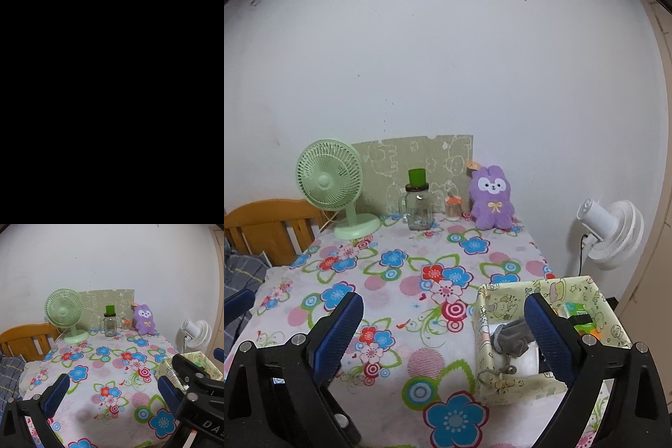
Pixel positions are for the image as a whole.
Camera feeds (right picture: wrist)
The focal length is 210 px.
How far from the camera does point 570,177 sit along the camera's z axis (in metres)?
0.731

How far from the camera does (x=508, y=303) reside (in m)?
0.300

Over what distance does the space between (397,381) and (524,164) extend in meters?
0.739

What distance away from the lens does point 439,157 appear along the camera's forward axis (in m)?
0.711

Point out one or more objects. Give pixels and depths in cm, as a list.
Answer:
- white fan (607, 235): 61.8 cm
- purple plush bunny (491, 196): 64.3 cm
- pale green cartoon-print fabric box (514, 390): 15.2 cm
- green lid (417, 178): 60.8 cm
- small orange-lidded jar (454, 208): 70.1 cm
- floral table (411, 275): 46.6 cm

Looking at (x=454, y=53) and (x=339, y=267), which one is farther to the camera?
(x=454, y=53)

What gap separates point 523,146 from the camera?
68.9cm

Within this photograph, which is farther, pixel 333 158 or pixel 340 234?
pixel 340 234

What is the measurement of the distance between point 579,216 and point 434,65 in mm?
733

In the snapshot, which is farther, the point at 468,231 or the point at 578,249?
the point at 578,249

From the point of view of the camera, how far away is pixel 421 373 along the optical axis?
0.255 metres

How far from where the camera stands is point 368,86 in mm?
585

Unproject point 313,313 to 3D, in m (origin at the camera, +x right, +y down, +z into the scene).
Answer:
(-0.281, 0.183, 0.347)

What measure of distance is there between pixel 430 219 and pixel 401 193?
17.6 centimetres

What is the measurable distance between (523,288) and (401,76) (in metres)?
0.712

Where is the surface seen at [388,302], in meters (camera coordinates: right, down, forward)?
(-0.117, 0.155, 0.392)

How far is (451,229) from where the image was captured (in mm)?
664

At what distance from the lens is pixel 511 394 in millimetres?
160
